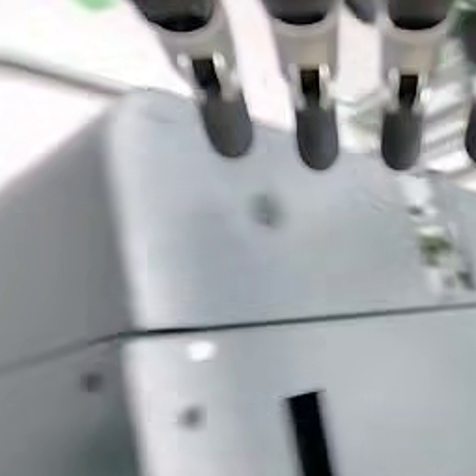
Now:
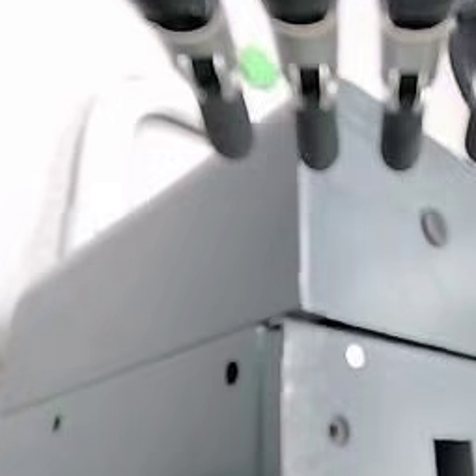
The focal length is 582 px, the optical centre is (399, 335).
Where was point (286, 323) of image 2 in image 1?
[126, 341]
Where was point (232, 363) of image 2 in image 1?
[87, 375]
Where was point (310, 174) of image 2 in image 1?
[130, 196]
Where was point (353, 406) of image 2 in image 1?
[205, 393]
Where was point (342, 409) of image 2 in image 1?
[194, 400]
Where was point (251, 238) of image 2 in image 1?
[87, 256]
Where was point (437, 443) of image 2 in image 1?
[291, 400]
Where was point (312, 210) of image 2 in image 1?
[137, 231]
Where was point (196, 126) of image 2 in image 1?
[30, 62]
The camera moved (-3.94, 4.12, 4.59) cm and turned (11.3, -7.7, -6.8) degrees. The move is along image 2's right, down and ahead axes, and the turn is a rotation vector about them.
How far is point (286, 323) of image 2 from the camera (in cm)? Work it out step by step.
In image 1: (126, 341)
Lens distortion: small
Corrected for the turn = (126, 341) rotated by (-11.3, 7.7, 6.8) degrees = (207, 427)
Shift in y = 427 - 323 = 104 px
Pixels from centre = 427 - 335 = 92 px
Depth = (focal length * move down - pixels from centre * move ahead) / shift = (582 * 4.12 - 92 * 4.59) / 104 = (2397.84 - 422.28) / 104 = 1975.56 / 104 = 19.0 cm
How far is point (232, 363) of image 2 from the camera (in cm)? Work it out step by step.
In image 1: (87, 375)
Lens distortion: small
Corrected for the turn = (87, 375) rotated by (-11.3, 7.7, 6.8) degrees = (166, 455)
Shift in y = 455 - 363 = 92 px
Pixels from centre = 455 - 335 = 120 px
Depth = (focal length * move down - pixels from centre * move ahead) / shift = (582 * 4.12 - 120 * 4.59) / 92 = (2397.84 - 550.8) / 92 = 1847.04 / 92 = 20.1 cm
